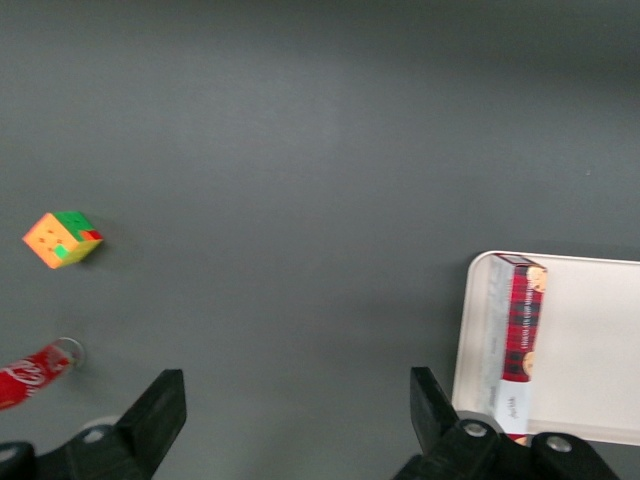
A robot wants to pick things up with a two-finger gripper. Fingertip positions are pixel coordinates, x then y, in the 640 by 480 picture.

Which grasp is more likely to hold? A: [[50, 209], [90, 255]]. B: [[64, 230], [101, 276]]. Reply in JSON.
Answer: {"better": "A", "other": "finger_hits_object"}

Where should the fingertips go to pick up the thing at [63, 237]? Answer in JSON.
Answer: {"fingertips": [[63, 268], [67, 208]]}

